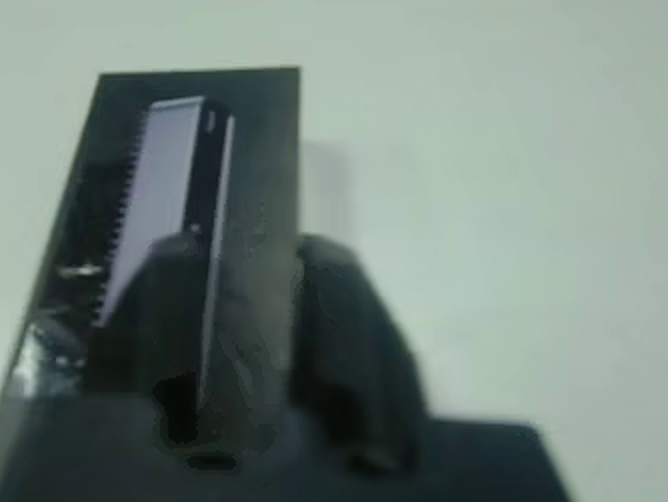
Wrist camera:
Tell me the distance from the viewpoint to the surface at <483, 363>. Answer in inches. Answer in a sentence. Seen from the camera, the surface at <483, 363> lies at a depth of 5.2 inches.
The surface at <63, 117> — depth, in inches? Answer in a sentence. The depth of the surface at <63, 117> is 6.9 inches.
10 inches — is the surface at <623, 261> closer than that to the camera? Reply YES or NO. YES
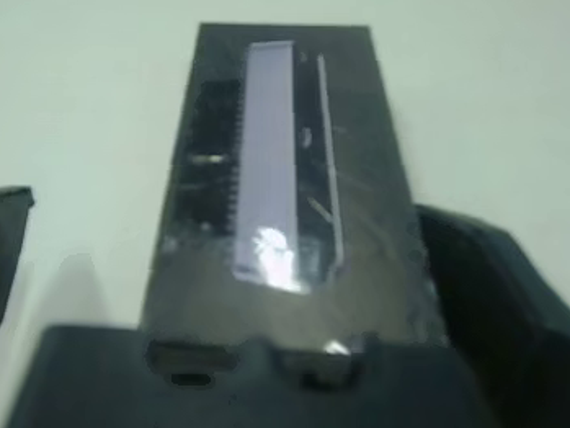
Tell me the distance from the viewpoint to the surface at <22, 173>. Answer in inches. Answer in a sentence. Seen from the camera, the surface at <22, 173> lies at a depth of 6.3 inches.
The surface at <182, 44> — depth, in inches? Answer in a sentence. The depth of the surface at <182, 44> is 8.1 inches.
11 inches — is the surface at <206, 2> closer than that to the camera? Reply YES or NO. YES
